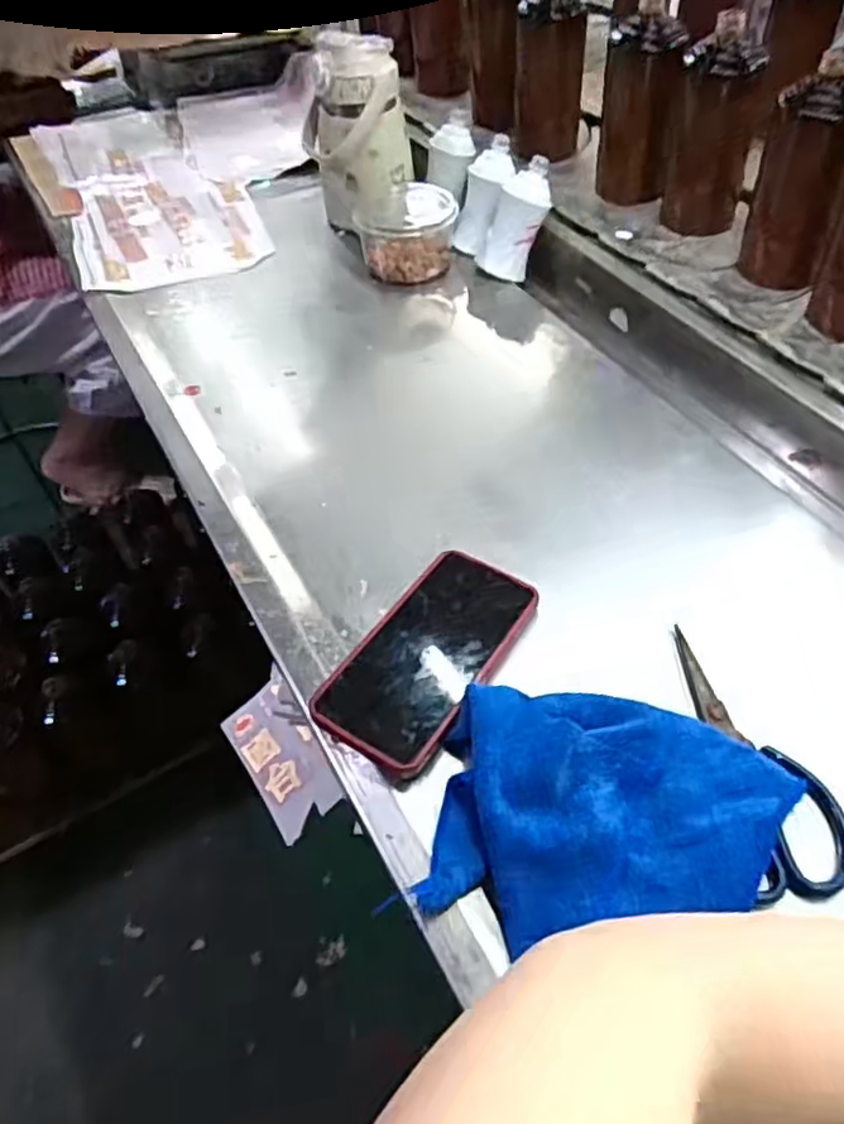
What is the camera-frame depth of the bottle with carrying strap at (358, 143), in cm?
87.8
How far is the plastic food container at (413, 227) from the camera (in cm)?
87.9
